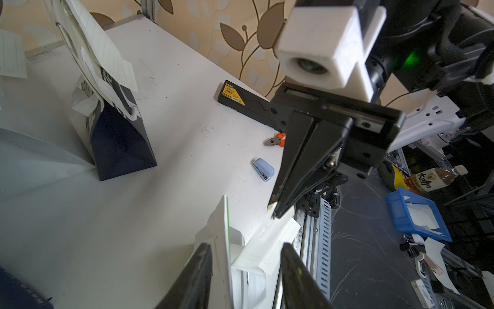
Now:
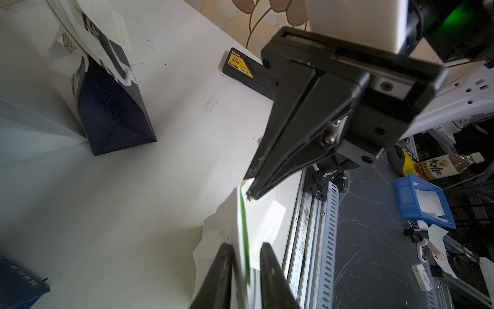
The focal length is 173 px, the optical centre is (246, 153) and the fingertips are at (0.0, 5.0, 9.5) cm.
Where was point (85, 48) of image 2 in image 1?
[101, 94]
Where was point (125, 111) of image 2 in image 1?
[130, 141]
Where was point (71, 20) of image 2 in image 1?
[92, 74]
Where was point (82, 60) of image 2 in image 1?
[99, 103]
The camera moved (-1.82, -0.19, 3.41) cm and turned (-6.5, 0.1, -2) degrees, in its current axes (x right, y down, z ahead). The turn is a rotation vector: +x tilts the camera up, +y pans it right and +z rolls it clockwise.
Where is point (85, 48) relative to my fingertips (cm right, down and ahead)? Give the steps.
Match in image 1: (101, 94)
Lens distortion: small, but non-square pixels can throw off triangulation
Depth by eye ≈ 15.8 cm
Right of the camera ≈ -14.8 cm
Down from the camera ≈ -9.0 cm
From the fingertips = (right, down, depth) - fingertips = (-14.8, -9.0, 15.8) - (0.0, 5.0, 9.5) = (-14.8, -14.0, 6.3) cm
Between the fingers? no
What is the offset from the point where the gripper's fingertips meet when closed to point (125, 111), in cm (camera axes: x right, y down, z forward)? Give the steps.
Match in image 1: (130, 141)
Lens distortion: small
Corrected for the turn = (130, 141) rotated by (6.5, -0.1, 2) degrees = (129, 117)
Disparity in y = 117 - 111 = 6 px, too small to triangulate
Depth by eye ≈ 25.5 cm
Right of the camera ≈ -17.9 cm
Down from the camera ≈ -5.9 cm
From the fingertips = (right, down, depth) - fingertips = (-17.9, -5.9, 25.5) - (0.0, 5.0, 9.5) = (-17.9, -10.9, 16.0) cm
Between the fingers? no
